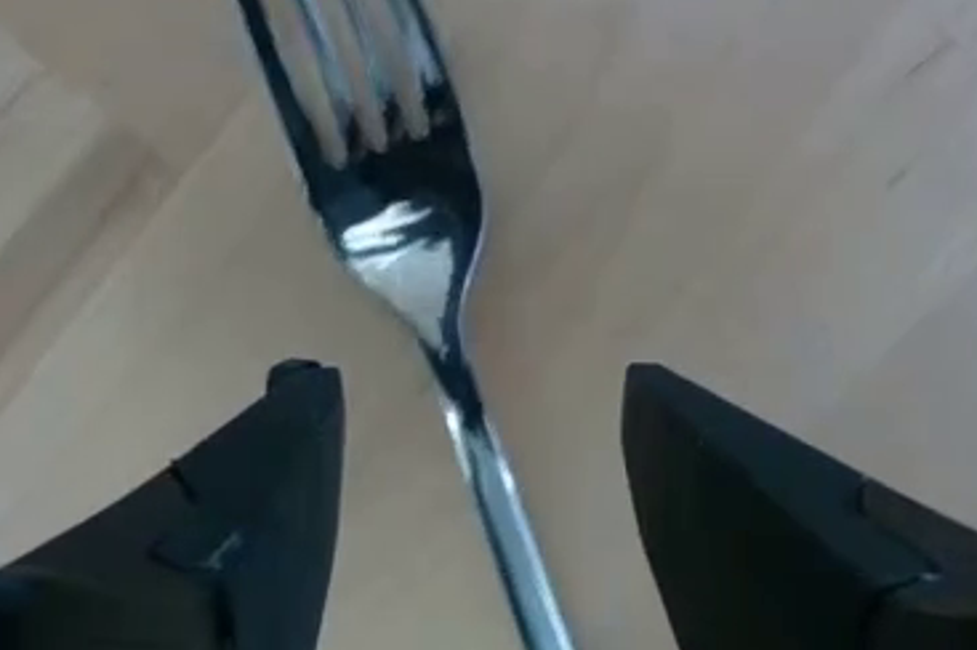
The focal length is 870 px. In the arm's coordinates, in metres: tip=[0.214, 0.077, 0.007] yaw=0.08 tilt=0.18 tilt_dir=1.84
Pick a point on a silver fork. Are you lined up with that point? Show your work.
Silver fork: pixel (395, 201)
Where the gripper would land: (459, 371)
Offset right in the image ≈ -0.009 m
Offset up in the image ≈ 0.024 m
Image right, in the arm's axes = (cos(yaw), sin(yaw)) = (cos(0.08), sin(0.08)) = (0.997, 0.080)
Image up, in the arm's axes = (-sin(yaw), cos(yaw)) = (-0.080, 0.997)
Move = offset right × image right + offset up × image up = -0.009 × (0.997, 0.080) + 0.024 × (-0.080, 0.997) = (-0.011, 0.023) m
Target = tip + move = (0.214, 0.077) + (-0.011, 0.023) = (0.203, 0.100) m
Length of the move = √((-0.011)² + 0.023²) = 0.025 m
Lined up (within 0.02 m)? 0.025 ≥ 0.02, so no
